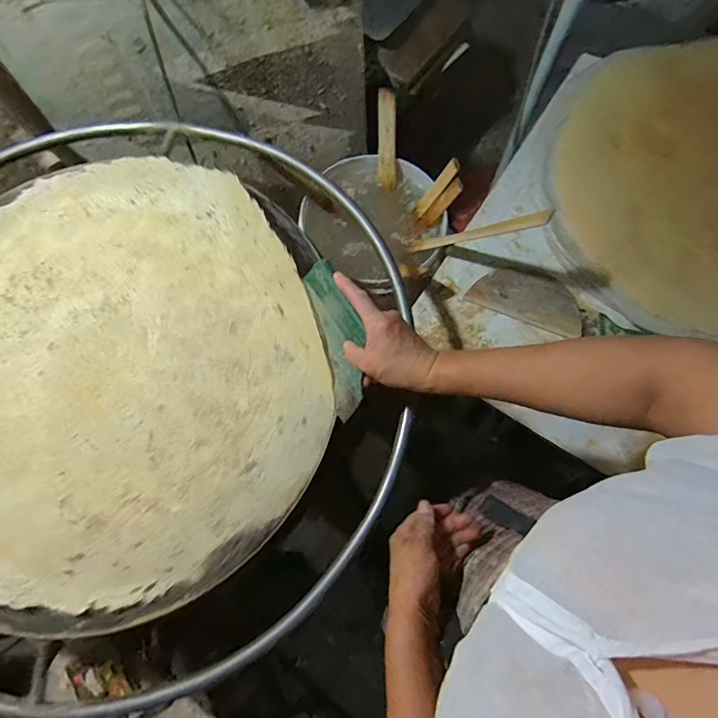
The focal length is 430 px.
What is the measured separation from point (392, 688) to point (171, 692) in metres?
0.258

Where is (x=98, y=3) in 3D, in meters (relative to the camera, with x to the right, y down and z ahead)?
(-0.406, -0.553, 0.672)

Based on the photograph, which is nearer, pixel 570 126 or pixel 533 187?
pixel 533 187

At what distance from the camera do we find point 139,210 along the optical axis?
2.106 ft

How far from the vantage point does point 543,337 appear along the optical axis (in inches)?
30.35

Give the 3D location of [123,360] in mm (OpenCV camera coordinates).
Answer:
(-311, 1, 573)

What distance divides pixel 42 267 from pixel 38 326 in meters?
0.093

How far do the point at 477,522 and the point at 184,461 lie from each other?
0.404 meters

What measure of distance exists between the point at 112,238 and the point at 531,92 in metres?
1.085

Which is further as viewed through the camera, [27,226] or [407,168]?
[407,168]

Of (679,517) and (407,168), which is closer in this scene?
(679,517)

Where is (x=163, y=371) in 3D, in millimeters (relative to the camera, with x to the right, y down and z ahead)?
(-256, 16, 566)

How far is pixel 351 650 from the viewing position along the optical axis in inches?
48.98

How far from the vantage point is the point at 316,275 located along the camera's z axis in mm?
511

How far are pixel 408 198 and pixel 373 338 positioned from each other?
1.771 feet

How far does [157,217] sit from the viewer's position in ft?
2.092

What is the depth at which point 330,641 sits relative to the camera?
1.239m

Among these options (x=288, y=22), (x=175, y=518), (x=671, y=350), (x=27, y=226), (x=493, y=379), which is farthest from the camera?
(x=288, y=22)

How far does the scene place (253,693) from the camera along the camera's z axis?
1.111 m

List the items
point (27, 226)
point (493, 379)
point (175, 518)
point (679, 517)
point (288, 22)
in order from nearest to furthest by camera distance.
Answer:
point (679, 517), point (493, 379), point (175, 518), point (27, 226), point (288, 22)

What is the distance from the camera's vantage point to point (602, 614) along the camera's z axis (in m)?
0.238

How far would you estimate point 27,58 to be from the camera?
0.704 m

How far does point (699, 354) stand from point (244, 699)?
127.9 centimetres
